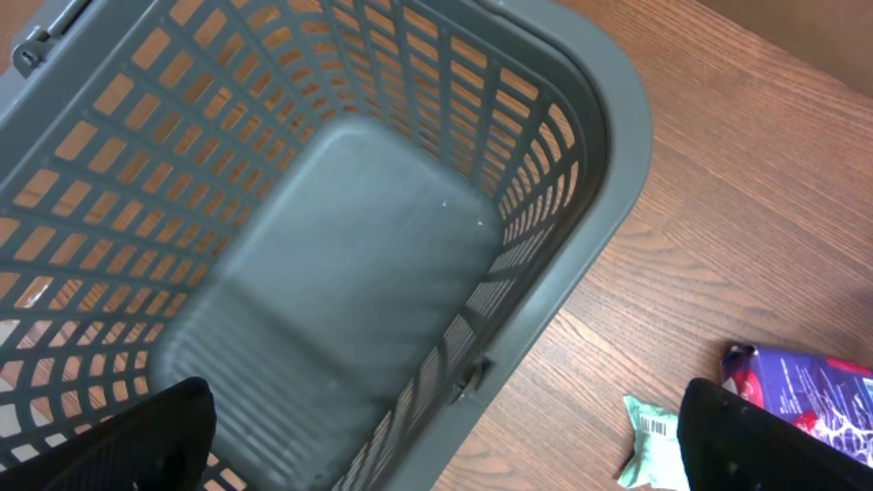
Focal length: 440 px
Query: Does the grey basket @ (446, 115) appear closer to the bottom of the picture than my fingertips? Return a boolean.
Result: False
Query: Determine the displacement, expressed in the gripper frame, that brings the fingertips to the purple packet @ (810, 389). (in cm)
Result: right by 32.2, then down by 20.5, then forward by 21.6
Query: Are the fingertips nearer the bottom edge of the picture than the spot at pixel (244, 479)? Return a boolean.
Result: False
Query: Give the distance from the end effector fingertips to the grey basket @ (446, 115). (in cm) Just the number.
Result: 29.3
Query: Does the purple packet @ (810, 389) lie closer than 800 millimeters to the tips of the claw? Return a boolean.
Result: True
